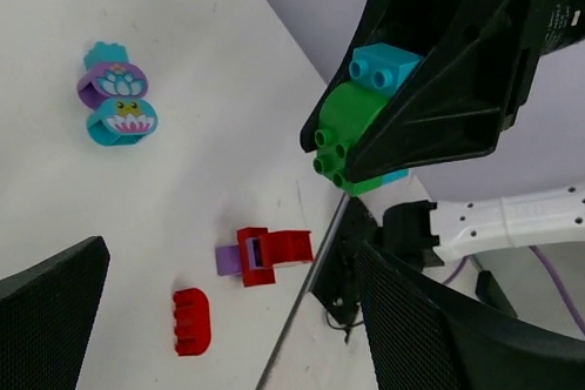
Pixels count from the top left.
- If the arm must grab whichever item is horizontally nearer the left edge of the image, which does it take, the red lego seen at <193, 330> or the green lego seen at <351, 107>?
A) the red lego
B) the green lego
- A
- If you subtract the horizontal image position of the green lego seen at <351, 107> from that of the red lego seen at <193, 330>, measured from the left edge, is the result positive?
A) no
B) yes
- A
- Going from the top of the image toward the bottom, which do you get to later: the red lego seen at <193, 330> or the green lego seen at <351, 107>?
A) the red lego
B) the green lego
- A
- Sorting by position in the frame with the highest in the image listed first, which of the green lego seen at <351, 107> or the red lego seen at <193, 330> comes first?
A) the red lego
B) the green lego
- B
